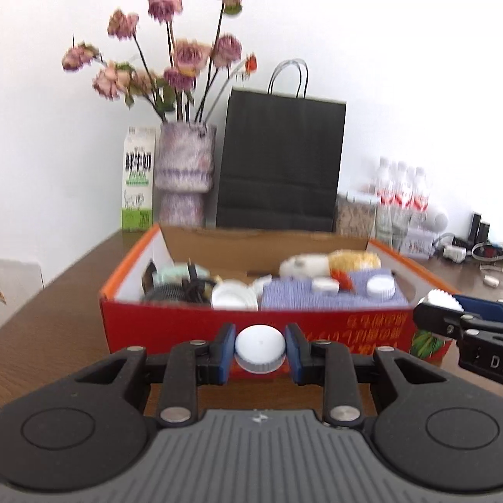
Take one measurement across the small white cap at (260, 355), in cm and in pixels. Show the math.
Real size ≈ 2.3 cm
Edge pixels: (260, 324), (260, 374)
Size in pixels = 374 − 324 = 50 px
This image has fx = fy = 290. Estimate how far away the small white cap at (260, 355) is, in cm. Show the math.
Distance = focal length × real size ÷ size in pixels = 290 × 2.3 ÷ 50 = 13.3 cm
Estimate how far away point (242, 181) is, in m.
0.590
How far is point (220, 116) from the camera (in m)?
0.621
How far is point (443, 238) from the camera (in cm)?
75.3
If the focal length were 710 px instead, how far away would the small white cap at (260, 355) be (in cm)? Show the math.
Distance = focal length × real size ÷ size in pixels = 710 × 2.3 ÷ 50 = 32.7 cm
